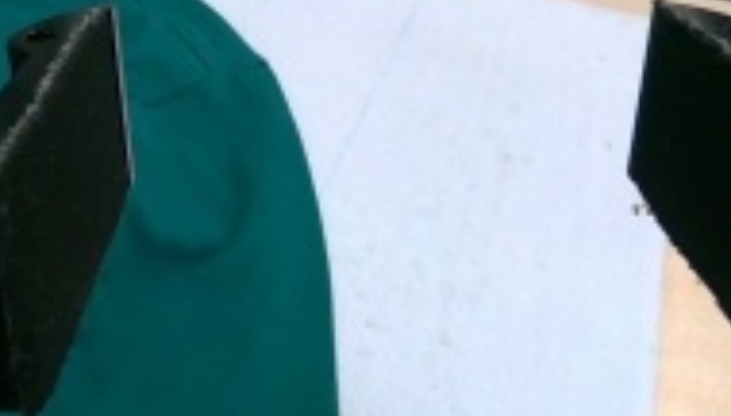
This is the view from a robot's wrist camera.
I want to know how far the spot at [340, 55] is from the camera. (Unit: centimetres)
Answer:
38.0 centimetres.
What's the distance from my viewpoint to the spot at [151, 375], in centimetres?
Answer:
24.8 centimetres.
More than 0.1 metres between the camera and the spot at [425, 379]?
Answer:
Yes.
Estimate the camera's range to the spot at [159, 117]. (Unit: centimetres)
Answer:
32.9 centimetres.
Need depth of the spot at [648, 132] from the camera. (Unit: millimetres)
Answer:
120 millimetres.
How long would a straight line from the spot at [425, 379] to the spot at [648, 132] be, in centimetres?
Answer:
15.6 centimetres.
